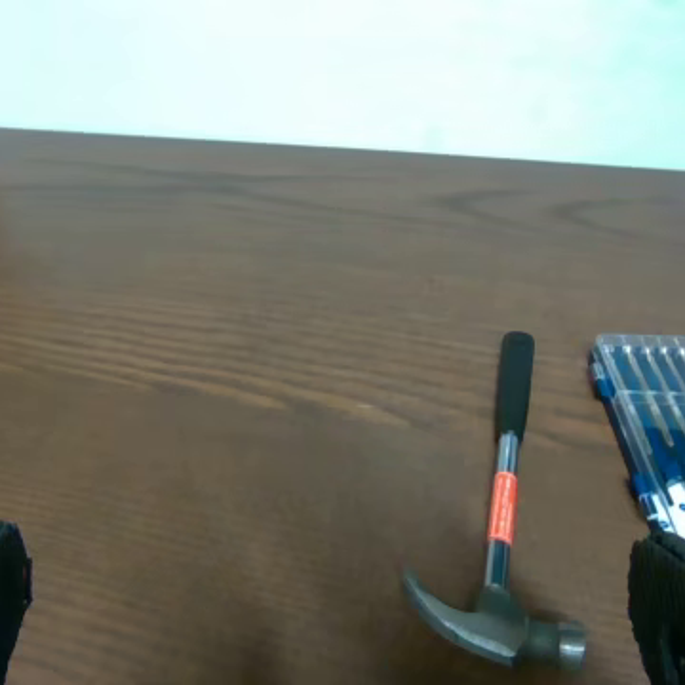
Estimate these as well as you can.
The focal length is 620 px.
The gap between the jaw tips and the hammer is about fourteen centimetres.
